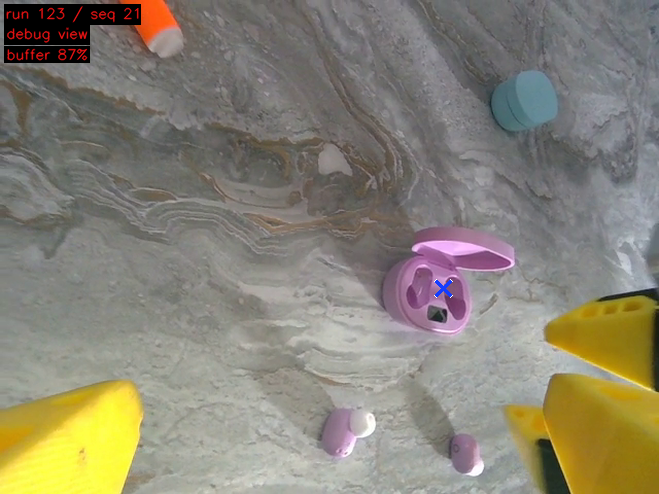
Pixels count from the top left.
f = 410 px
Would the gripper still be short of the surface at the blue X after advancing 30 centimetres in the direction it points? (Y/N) N
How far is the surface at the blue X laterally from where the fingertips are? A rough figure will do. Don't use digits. six centimetres to the right
